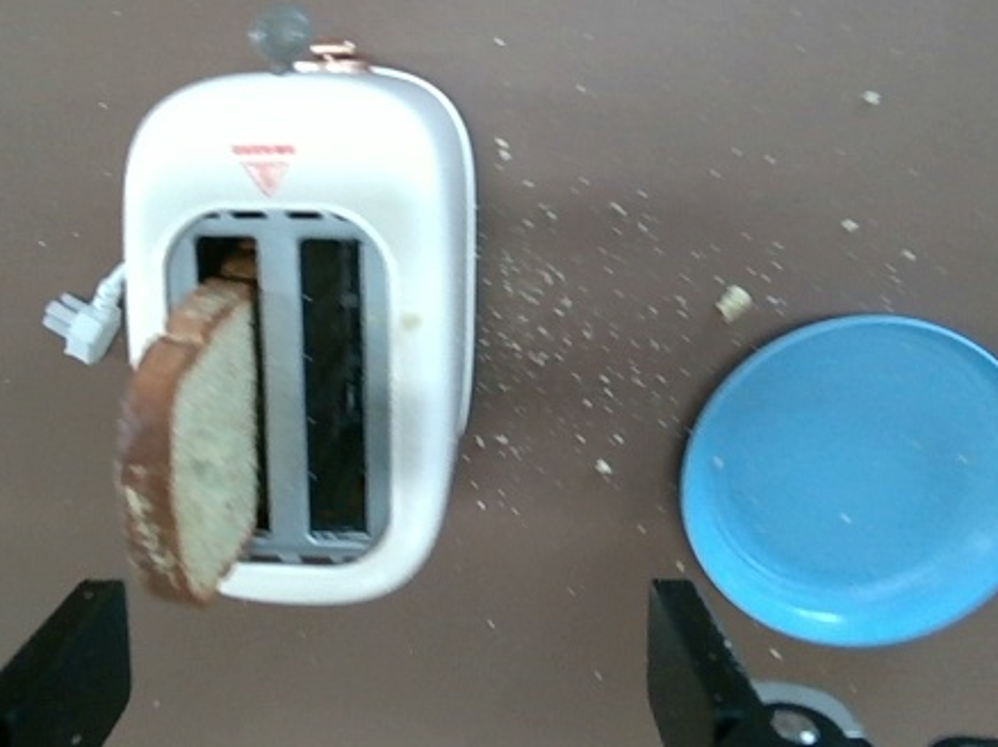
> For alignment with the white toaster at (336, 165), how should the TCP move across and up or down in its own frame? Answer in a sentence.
To line the gripper up with the white toaster at (336, 165) in its own frame, it should move 3.2 cm left and 8.5 cm up.
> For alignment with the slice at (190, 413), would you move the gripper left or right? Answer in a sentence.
The slice at (190, 413) lies to the gripper's left.
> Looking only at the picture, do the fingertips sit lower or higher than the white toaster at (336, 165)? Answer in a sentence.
In the picture, the fingertips appear lower than the white toaster at (336, 165).
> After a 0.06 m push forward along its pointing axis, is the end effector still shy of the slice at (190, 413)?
yes
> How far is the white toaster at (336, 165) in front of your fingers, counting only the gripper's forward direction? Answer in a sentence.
The approach-axis offset between the TCP and the white toaster at (336, 165) is 17.7 cm.
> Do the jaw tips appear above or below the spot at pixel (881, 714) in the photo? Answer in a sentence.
The jaw tips appear above the spot at pixel (881, 714) in the photo.
